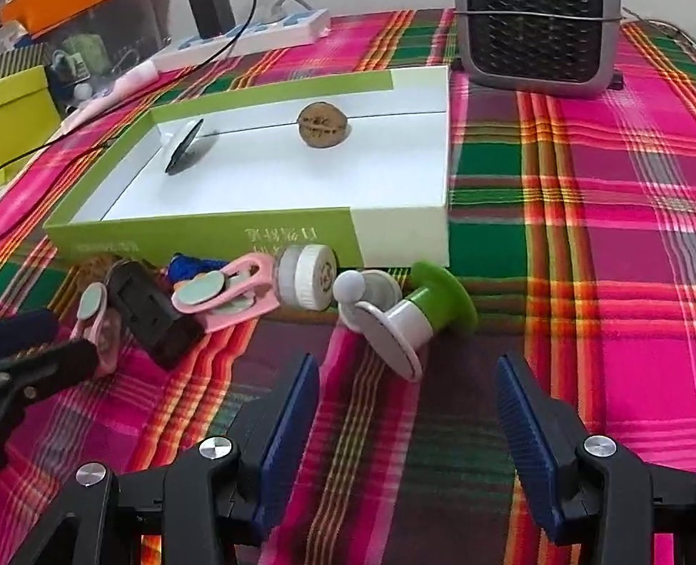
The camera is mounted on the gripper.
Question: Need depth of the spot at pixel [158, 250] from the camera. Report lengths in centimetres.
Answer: It's about 21.6cm away.

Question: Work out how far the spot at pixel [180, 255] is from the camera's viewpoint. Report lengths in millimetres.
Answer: 207mm or so.

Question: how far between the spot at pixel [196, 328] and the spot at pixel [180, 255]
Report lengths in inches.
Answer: Roughly 1.7in.

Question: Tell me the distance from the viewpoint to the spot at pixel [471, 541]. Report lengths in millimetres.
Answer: 114mm from the camera.

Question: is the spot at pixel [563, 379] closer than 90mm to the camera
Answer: no

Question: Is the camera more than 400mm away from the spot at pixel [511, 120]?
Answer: no

